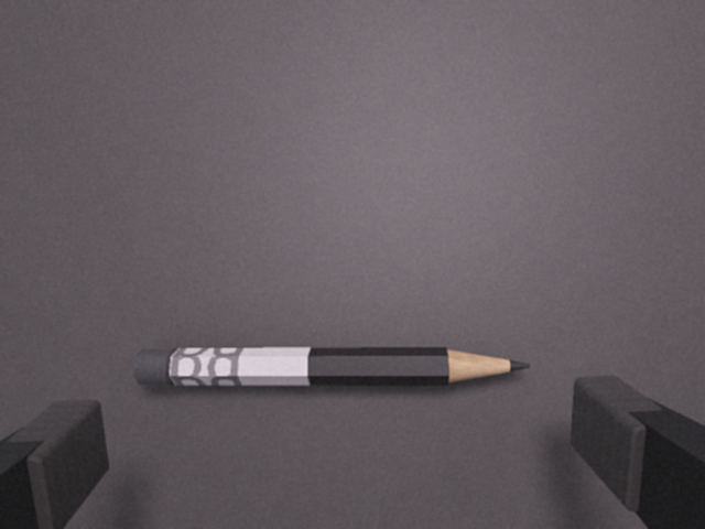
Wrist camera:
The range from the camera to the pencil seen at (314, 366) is 4.8 inches.
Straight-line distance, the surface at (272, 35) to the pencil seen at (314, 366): 4.3 inches.
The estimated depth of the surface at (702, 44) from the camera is 5.7 inches.
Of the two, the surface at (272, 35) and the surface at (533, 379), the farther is the surface at (272, 35).
